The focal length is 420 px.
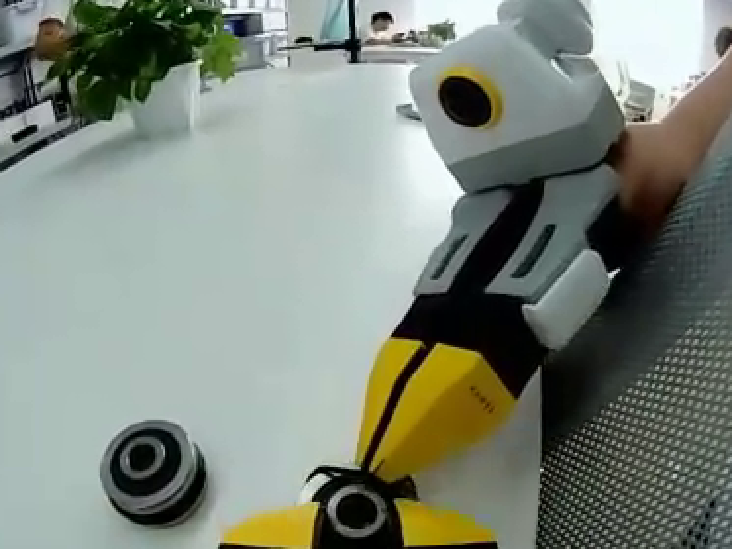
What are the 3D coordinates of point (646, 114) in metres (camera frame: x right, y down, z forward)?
(2.822, -1.720, 3.324)

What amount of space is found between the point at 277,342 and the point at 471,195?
12.3 cm

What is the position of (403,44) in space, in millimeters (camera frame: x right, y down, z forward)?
(343, -2241, 3580)

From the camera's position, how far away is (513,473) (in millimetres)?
145

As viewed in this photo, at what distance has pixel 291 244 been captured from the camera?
0.987 feet

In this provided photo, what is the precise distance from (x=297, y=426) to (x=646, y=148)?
0.659 ft

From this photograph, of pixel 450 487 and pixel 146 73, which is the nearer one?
pixel 450 487

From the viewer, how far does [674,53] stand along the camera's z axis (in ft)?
11.300

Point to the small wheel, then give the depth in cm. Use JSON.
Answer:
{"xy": [356, 514], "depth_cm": 11.7}

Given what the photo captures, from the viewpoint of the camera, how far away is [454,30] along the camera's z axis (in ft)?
11.324

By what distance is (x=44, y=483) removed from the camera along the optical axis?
0.435ft

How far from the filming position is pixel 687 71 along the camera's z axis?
345.2 centimetres

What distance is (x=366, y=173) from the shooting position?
0.421 m

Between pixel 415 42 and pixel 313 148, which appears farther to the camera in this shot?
pixel 415 42

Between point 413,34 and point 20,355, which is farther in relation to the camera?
point 413,34

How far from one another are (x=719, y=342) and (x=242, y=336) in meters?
0.227

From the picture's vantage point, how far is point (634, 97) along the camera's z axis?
10.976 ft

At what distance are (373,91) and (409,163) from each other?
548mm
